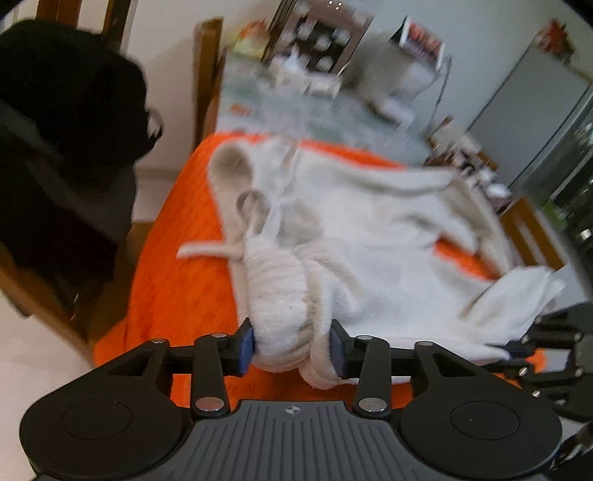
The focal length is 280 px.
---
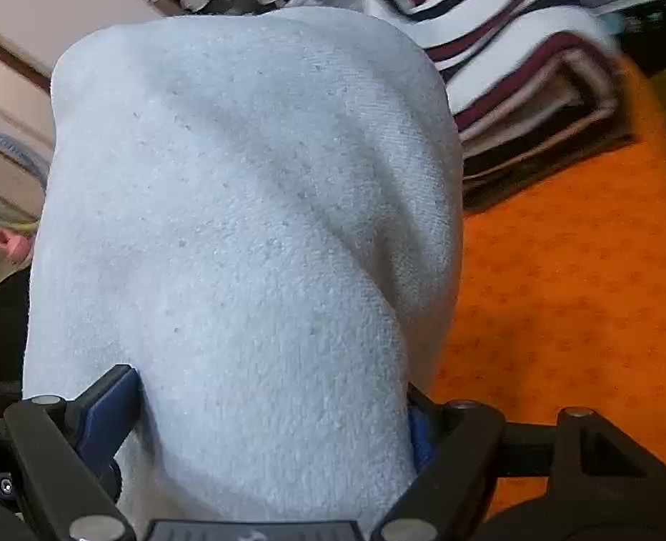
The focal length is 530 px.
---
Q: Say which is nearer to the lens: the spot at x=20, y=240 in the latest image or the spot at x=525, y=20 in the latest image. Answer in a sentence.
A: I'd say the spot at x=525, y=20 in the latest image.
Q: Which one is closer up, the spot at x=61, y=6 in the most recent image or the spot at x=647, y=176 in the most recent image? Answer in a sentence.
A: The closer one is the spot at x=647, y=176 in the most recent image.
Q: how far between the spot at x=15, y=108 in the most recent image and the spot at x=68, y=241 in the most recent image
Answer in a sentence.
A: My estimate is 309.0 cm.
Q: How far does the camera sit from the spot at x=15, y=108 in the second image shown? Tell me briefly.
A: 252.7 cm, roughly.
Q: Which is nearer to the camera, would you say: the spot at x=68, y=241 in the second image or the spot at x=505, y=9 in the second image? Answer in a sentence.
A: The closer one is the spot at x=68, y=241 in the second image.
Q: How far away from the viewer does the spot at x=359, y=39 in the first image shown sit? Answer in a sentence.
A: I'd say 71.9 cm.
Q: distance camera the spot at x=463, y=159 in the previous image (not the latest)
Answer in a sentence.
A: That's 60.4 cm.
